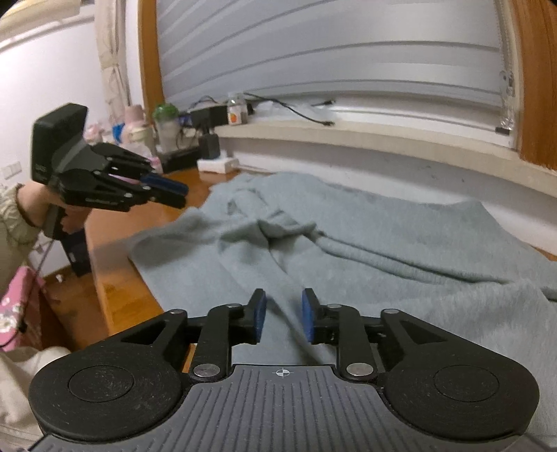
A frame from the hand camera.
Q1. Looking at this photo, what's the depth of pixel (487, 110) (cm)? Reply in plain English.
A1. About 29.2 centimeters from the camera.

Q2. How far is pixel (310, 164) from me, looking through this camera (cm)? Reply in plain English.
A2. Looks like 51.9 centimeters.

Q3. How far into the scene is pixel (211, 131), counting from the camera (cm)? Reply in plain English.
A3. Estimated at 65.1 centimeters.

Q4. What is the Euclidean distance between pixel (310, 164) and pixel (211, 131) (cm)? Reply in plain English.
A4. 31.4 centimeters or so.

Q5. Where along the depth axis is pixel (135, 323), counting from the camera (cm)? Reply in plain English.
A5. Roughly 20.6 centimeters from the viewpoint.

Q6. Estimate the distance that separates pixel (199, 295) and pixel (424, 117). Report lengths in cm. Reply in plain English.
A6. About 45.6 centimeters.

